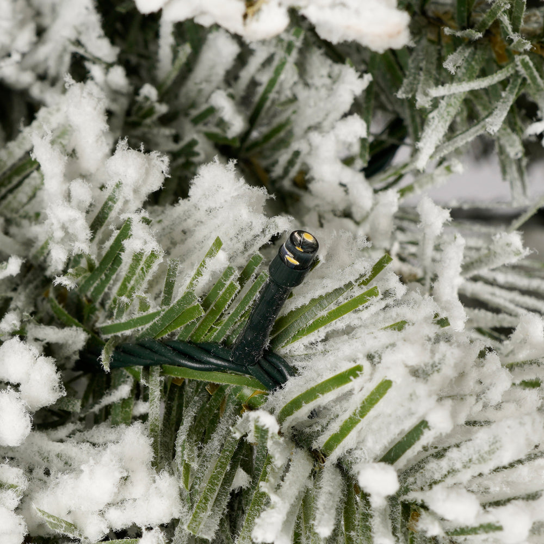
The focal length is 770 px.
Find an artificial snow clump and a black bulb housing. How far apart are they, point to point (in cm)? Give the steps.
Artificial snow clump: pixel (377, 480), depth ~ 11.6 cm
Black bulb housing: pixel (275, 295), depth ~ 12.1 cm
Gap across the image ~ 3.2 cm
Depth gap = 12.1 - 11.6 = 0.5 cm
Total distance = sqrt(gap across the image**2 + depth gap**2) = sqrt(3.2**2 + 0.5**2) = 3.2 cm
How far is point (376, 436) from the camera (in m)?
0.121
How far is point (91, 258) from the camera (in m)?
0.137
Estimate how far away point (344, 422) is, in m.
0.120
